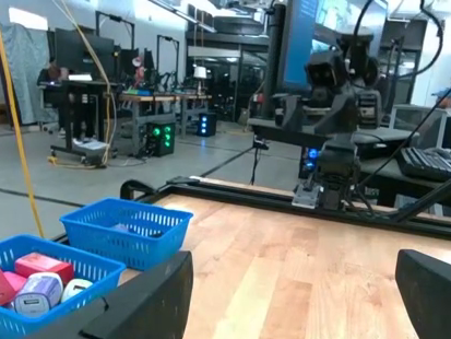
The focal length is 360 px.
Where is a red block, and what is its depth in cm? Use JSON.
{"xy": [33, 264], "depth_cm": 36.7}
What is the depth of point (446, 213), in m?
0.959
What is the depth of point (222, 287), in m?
0.460
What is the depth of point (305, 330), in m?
0.391
